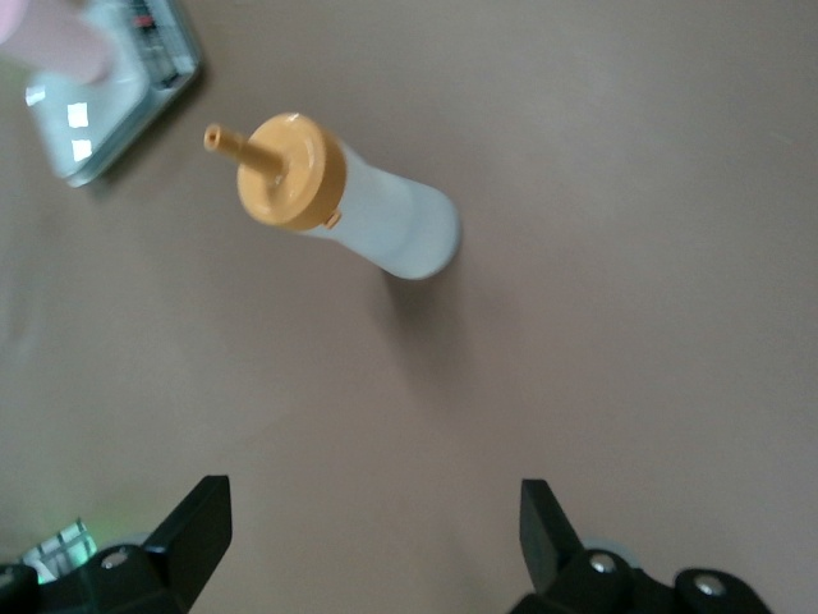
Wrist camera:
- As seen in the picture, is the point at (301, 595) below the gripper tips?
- yes
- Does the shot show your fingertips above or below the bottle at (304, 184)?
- below
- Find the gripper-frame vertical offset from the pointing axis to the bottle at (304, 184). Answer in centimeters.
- up 10.8cm
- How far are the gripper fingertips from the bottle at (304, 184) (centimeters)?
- 13.5cm
